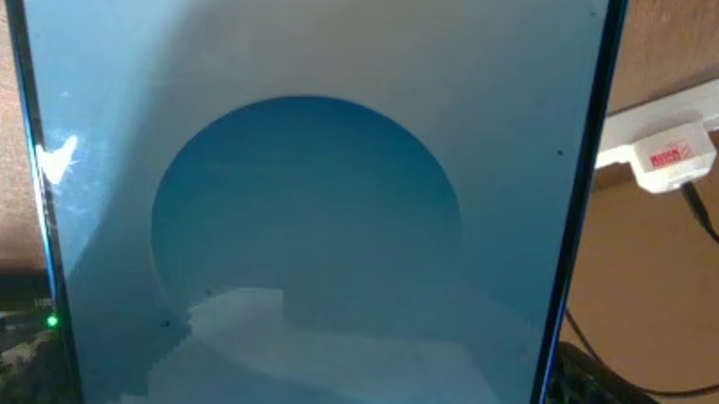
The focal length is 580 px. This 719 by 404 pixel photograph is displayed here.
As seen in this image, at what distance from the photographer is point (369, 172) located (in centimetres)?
7.1

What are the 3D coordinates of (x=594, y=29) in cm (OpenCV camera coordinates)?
(2.6, -1.9, 6.5)

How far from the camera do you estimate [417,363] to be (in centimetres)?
8.8

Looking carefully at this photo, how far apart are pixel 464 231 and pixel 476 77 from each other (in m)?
0.02

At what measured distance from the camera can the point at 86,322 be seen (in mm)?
81

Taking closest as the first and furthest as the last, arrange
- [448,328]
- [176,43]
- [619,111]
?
1. [176,43]
2. [448,328]
3. [619,111]

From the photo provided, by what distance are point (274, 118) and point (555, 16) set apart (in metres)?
0.03

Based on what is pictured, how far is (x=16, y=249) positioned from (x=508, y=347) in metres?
0.37

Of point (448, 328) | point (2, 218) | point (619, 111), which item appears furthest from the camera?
point (619, 111)

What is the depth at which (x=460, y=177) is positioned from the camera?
7.2 cm

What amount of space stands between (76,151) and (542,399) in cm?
7.5

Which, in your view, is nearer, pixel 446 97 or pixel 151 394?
pixel 446 97

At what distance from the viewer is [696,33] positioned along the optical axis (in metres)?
0.32

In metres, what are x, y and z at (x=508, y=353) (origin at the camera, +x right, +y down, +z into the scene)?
(0.021, 0.022, 0.087)

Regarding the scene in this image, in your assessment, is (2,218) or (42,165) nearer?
(42,165)

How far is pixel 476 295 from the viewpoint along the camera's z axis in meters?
0.08

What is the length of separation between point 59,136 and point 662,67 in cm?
36.8

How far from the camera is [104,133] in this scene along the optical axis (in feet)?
0.22

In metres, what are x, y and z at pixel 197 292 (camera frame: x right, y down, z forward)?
(-0.022, 0.012, 0.080)

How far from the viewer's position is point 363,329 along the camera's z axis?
84mm

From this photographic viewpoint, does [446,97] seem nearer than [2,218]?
Yes

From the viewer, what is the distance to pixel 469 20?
6.2cm
